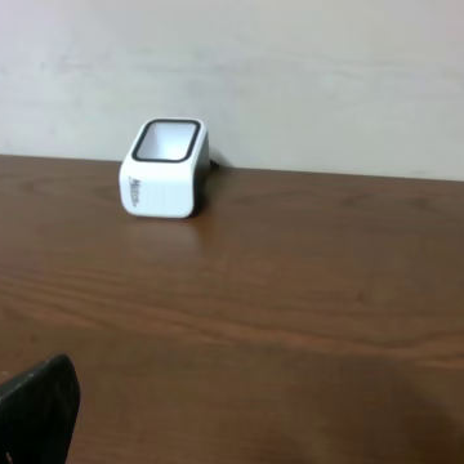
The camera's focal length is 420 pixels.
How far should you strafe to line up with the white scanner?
5.1in left.
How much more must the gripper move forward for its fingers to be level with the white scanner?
About 15.2in.
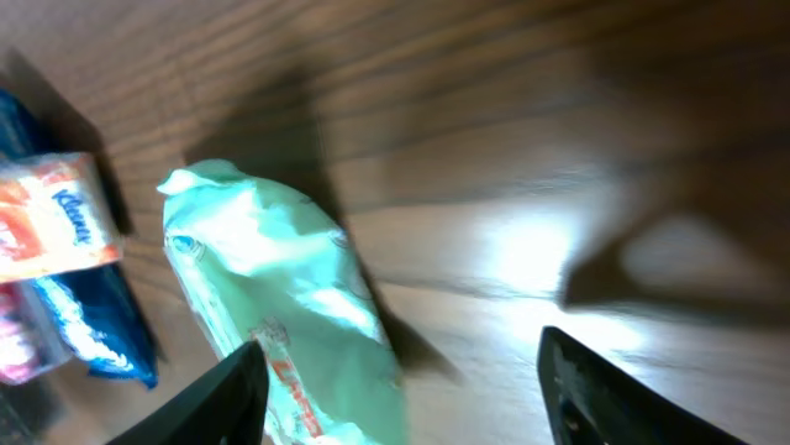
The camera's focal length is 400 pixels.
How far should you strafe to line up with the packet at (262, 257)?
1.5in left.
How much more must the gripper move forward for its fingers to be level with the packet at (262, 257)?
About 1.3in.
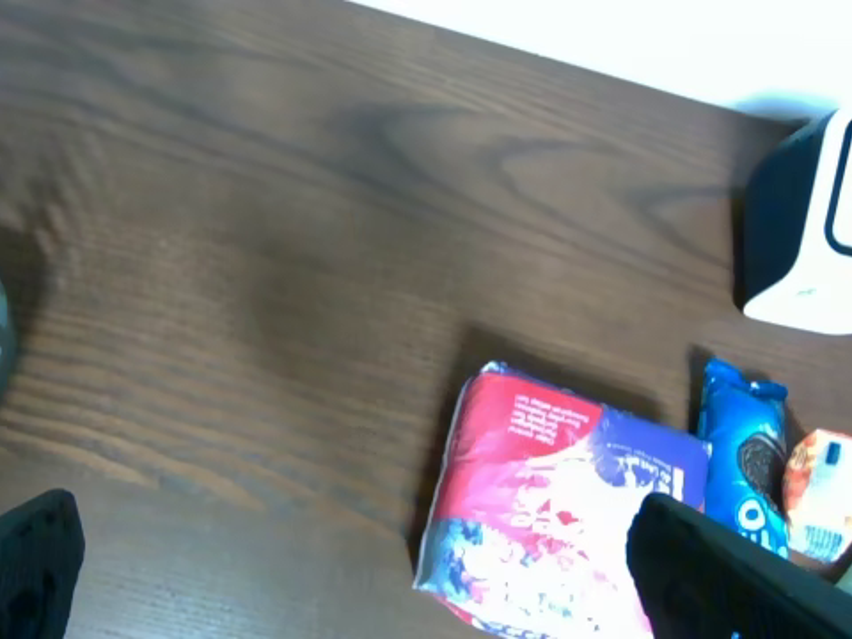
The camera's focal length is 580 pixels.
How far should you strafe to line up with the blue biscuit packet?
9.0in right.
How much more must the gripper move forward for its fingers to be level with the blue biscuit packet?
About 8.1in.
